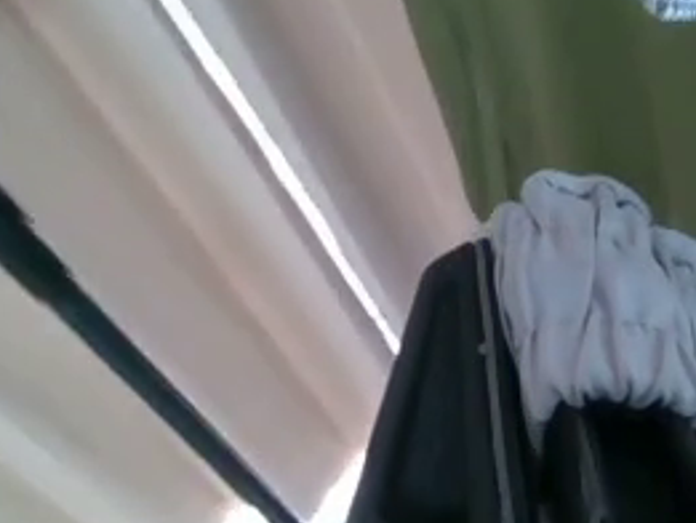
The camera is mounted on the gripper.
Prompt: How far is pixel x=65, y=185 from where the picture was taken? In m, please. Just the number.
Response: 0.765

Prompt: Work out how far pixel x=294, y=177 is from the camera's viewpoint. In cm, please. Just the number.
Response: 78.5

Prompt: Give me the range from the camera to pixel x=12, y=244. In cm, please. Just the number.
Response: 46.8

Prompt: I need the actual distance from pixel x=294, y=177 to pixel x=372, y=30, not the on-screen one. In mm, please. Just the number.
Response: 149

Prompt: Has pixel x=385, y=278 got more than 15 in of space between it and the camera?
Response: yes

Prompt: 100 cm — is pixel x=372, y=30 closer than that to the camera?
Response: yes

